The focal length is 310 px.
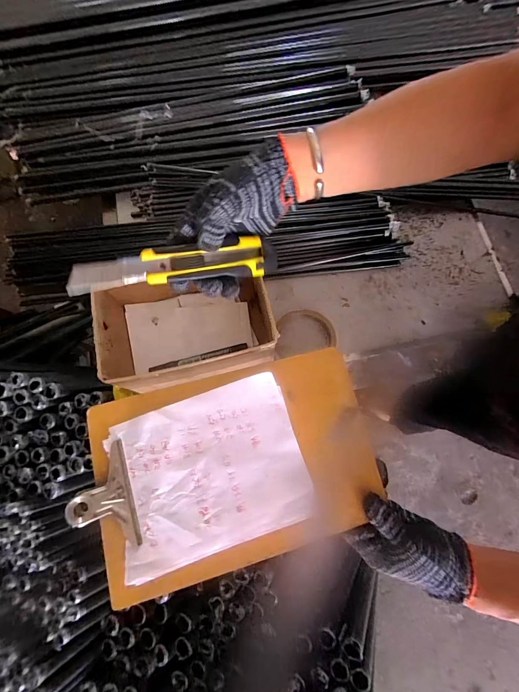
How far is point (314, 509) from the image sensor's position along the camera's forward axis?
32.6cm

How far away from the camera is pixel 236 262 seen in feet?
1.044

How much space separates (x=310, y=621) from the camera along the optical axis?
17.05 inches

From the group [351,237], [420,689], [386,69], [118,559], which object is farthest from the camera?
[420,689]

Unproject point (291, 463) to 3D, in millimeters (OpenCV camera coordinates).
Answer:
(34, 126, 334)

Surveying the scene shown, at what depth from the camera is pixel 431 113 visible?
0.274m

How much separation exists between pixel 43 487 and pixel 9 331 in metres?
0.553

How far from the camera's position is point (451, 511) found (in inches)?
45.24

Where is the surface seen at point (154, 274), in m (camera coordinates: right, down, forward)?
(-0.095, -0.064, 0.280)

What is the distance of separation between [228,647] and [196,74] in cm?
89.5

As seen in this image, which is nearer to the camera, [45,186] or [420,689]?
[45,186]

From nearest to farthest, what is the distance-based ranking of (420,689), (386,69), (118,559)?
1. (118,559)
2. (386,69)
3. (420,689)

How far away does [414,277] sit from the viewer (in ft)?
1.591

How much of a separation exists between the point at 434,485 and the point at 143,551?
1196 mm

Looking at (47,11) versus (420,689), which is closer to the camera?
(47,11)

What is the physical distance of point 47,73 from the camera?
1.871 feet

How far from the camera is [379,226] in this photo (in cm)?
46.6

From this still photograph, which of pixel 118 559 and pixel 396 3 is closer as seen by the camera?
pixel 118 559

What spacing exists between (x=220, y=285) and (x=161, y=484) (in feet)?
0.692

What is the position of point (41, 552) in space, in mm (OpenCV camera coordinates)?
(-263, 249, 377)

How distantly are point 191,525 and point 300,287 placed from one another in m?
0.347

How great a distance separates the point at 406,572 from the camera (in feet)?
1.017

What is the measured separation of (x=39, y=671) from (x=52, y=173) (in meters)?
0.676
